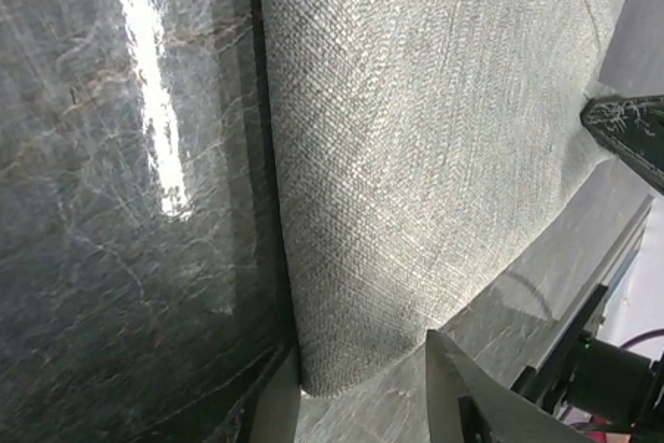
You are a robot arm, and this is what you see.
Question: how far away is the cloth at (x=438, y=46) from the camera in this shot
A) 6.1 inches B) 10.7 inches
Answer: A) 6.1 inches

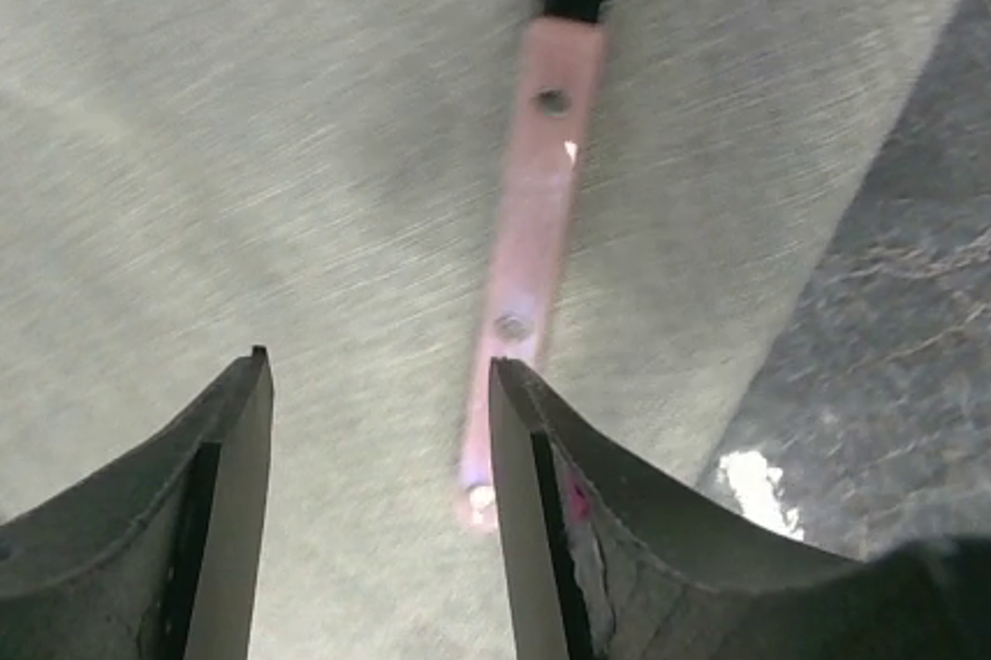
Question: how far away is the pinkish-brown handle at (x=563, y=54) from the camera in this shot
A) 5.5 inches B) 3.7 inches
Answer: A) 5.5 inches

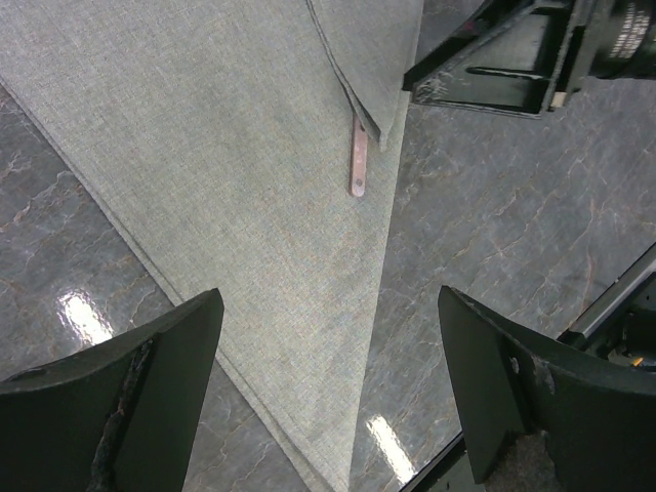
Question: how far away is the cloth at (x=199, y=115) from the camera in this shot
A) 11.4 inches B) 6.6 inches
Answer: A) 11.4 inches

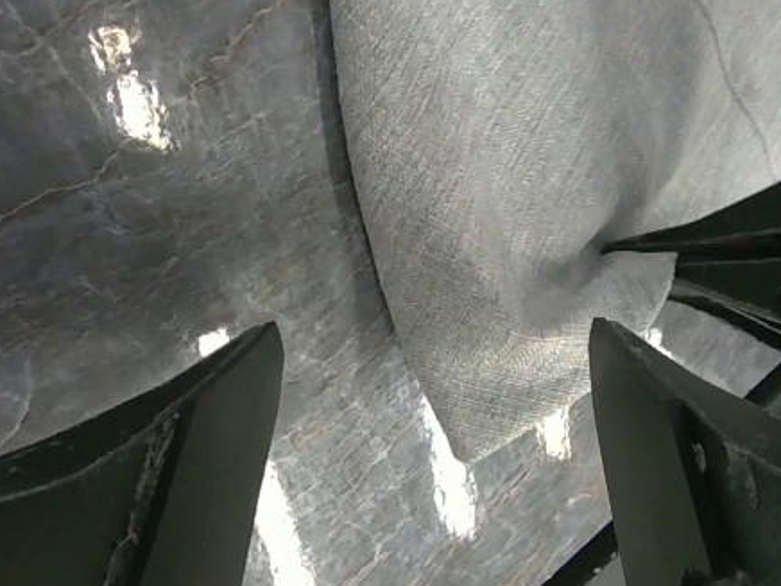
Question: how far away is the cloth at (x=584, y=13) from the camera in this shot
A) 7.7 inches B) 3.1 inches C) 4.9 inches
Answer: A) 7.7 inches

